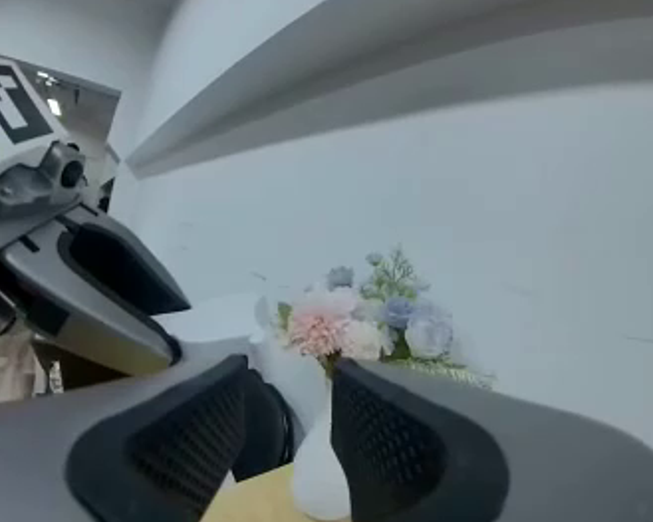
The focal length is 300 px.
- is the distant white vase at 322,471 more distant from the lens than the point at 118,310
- yes
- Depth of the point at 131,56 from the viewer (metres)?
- Around 1.989 m.
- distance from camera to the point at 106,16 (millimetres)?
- I'd say 1710 mm.
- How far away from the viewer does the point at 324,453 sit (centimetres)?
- I'd say 33.8 cm.
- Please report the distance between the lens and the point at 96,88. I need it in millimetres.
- Roughly 1929 mm from the viewpoint.
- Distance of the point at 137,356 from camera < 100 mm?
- no
